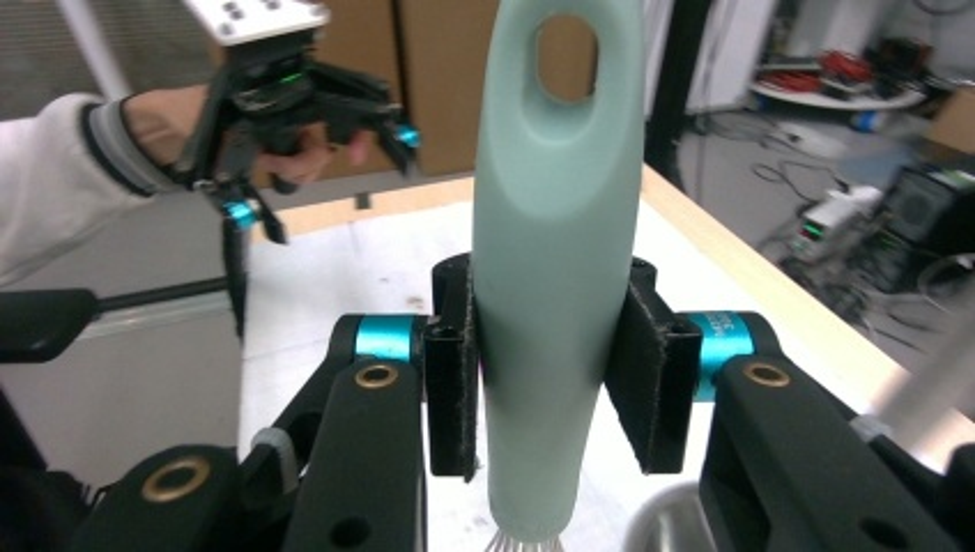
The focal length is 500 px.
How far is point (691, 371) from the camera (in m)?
0.076
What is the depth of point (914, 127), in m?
2.511
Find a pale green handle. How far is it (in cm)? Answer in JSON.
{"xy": [559, 150], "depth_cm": 6.9}
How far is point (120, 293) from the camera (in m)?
1.504
